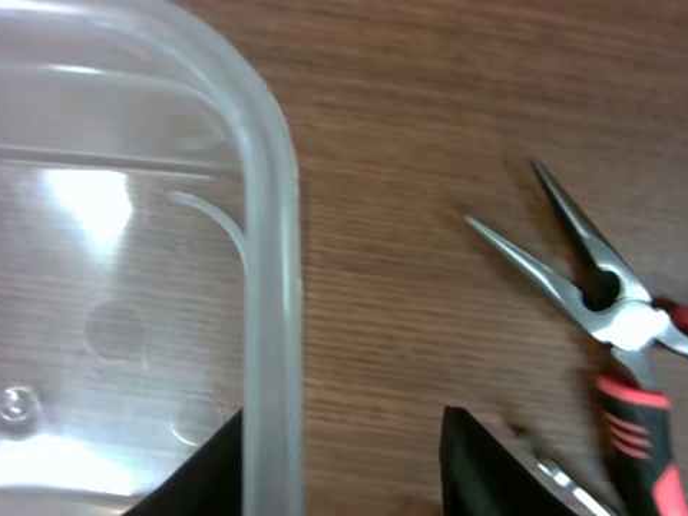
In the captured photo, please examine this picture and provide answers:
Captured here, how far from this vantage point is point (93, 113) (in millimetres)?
145

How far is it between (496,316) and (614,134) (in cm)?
7.0

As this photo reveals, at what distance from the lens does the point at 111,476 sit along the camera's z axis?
0.517ft

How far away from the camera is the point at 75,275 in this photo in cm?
15.0

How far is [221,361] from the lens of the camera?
0.154 meters

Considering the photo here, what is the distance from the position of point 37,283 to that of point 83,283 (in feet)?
0.048

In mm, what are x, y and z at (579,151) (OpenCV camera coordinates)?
(76, -34, 148)

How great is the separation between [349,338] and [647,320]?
9.4cm

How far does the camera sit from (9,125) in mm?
146

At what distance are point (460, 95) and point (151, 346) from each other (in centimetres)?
12.8

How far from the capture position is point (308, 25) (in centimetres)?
14.3

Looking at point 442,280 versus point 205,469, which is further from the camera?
point 442,280

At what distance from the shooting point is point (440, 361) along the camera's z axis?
155 millimetres

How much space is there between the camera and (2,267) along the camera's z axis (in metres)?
0.150

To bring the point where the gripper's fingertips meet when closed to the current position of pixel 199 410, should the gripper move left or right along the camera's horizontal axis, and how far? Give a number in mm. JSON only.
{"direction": "left", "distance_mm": 50}

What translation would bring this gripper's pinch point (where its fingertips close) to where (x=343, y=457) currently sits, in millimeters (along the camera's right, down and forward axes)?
(-2, 33, 63)

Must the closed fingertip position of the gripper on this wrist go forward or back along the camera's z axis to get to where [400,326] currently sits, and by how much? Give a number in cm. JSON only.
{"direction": "forward", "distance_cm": 5.8}

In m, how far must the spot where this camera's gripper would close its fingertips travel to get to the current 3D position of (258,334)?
0.066

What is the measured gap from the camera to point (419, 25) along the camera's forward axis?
143 millimetres

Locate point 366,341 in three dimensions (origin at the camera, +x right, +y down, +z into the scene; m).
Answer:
(0.007, 0.028, 0.154)

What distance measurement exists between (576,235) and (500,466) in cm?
10.1

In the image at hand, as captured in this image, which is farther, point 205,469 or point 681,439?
point 681,439

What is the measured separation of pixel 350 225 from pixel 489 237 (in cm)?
4.4

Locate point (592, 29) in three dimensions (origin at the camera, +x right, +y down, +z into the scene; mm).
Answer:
(79, -72, 144)
